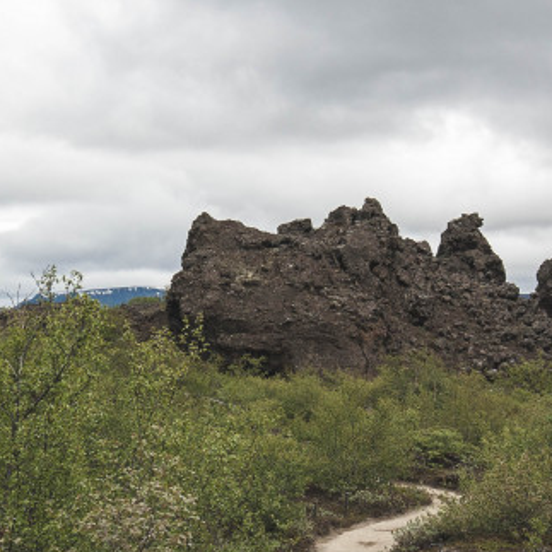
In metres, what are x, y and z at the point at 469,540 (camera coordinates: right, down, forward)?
(5.87, 8.23, 28.42)

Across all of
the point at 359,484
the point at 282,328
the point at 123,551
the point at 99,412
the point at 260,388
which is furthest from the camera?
the point at 282,328

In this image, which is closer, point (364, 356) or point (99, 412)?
point (99, 412)

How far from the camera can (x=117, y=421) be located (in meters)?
16.4

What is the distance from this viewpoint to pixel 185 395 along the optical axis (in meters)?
26.8

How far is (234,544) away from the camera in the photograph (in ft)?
60.2

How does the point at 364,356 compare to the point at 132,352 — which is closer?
the point at 132,352

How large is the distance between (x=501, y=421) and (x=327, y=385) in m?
15.1

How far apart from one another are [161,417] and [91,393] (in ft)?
5.91

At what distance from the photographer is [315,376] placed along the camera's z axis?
217 feet

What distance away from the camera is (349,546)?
111 feet

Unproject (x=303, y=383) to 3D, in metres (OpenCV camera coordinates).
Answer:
(1.65, 7.09, 59.20)

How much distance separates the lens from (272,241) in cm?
7889

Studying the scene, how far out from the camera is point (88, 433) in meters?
15.5

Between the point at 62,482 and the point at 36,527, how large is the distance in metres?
0.82

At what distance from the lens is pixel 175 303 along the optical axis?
7499 cm

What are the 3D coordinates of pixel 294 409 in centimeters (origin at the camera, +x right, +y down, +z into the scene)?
(105, 826, 5576)

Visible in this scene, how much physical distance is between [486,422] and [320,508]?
19491 millimetres

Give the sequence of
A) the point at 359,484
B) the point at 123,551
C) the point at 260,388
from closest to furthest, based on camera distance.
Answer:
the point at 123,551, the point at 359,484, the point at 260,388

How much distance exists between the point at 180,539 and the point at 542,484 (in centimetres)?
1506

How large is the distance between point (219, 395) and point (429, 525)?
1921cm

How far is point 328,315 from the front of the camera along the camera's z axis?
75091mm

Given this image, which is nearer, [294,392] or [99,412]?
[99,412]
